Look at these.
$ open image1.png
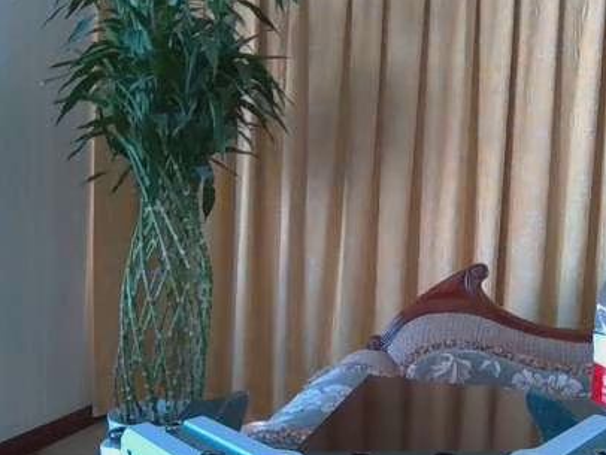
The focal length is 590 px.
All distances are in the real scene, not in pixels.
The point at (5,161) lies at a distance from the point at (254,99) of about 1.02 metres.
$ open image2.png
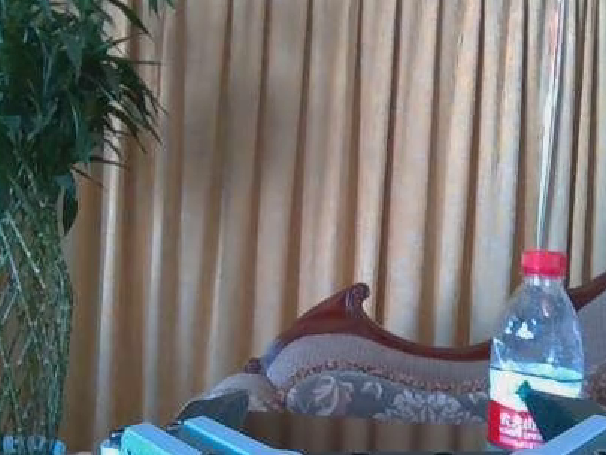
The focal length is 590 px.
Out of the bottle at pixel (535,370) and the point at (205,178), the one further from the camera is the point at (205,178).
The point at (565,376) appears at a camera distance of 0.39 metres.
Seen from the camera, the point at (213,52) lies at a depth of 2.50 metres.
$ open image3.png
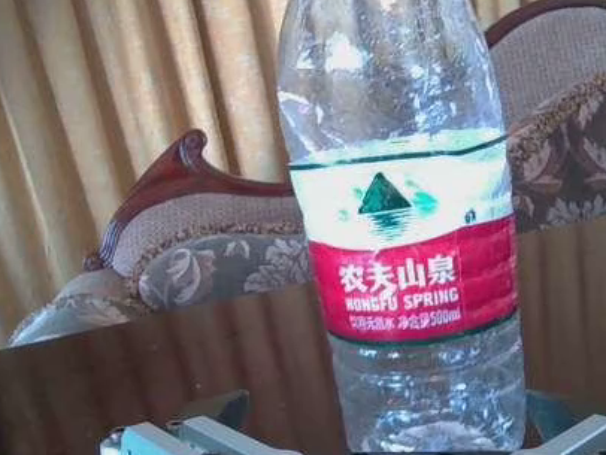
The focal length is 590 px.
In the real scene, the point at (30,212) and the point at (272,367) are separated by 2.02 metres, point to point.
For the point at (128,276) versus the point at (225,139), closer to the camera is the point at (128,276).
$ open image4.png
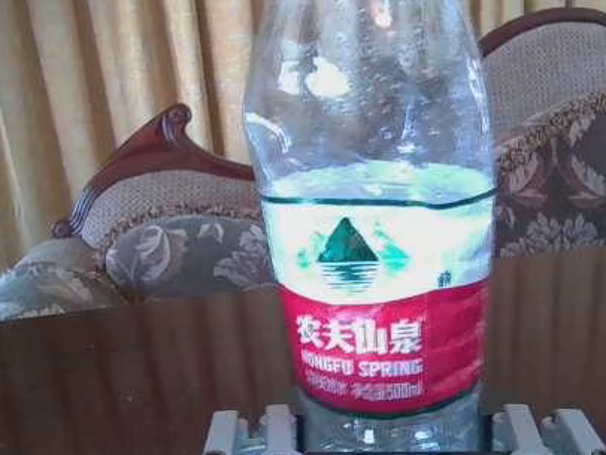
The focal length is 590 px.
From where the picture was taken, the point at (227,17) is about 1.99 metres away.
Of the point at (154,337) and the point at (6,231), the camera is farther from the point at (6,231).
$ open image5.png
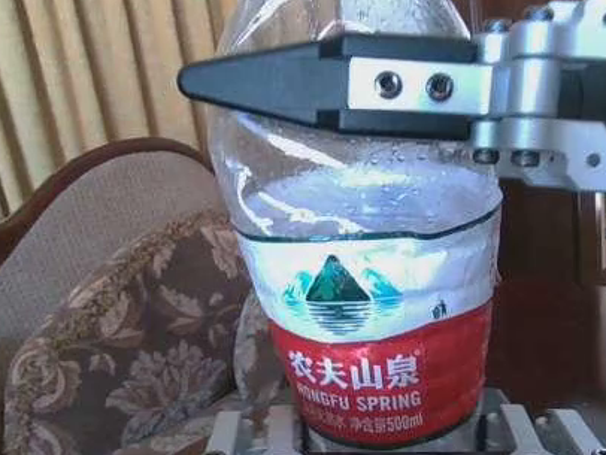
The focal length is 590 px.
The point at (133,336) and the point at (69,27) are 1.28 metres apart.
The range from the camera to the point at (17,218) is 1.58 metres.
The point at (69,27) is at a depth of 2.18 metres.
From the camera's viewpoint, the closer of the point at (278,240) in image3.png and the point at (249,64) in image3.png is the point at (278,240) in image3.png.
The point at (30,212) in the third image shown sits 2.12 metres from the camera.
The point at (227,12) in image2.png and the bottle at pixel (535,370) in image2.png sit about 2.37 metres from each other.
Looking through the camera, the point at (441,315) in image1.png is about 1.83 metres away.
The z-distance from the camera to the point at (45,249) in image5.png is 1.57 metres.
